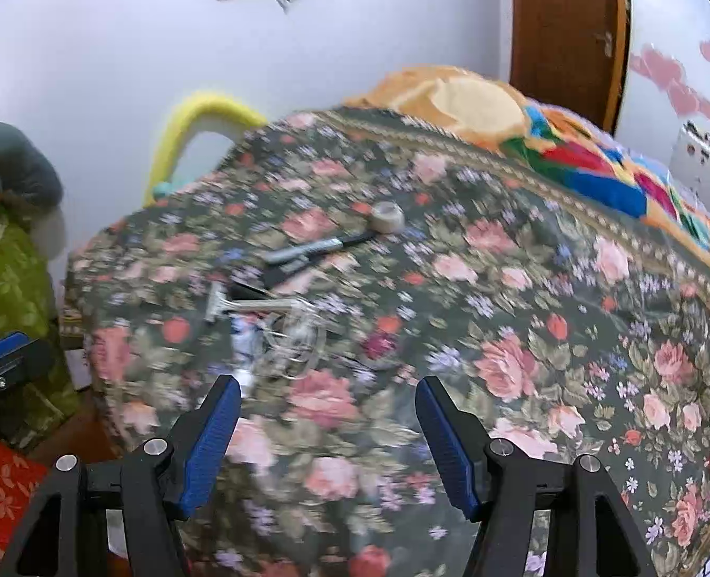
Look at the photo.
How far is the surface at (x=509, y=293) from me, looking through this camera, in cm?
around 30.3 centimeters
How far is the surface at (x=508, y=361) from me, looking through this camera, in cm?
around 25.2 centimeters
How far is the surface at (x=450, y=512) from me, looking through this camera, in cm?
around 17.5 centimeters
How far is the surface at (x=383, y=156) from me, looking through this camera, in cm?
around 47.9 centimeters
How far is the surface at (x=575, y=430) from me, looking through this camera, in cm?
around 20.3 centimeters
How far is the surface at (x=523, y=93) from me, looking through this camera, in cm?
around 204.5 centimeters
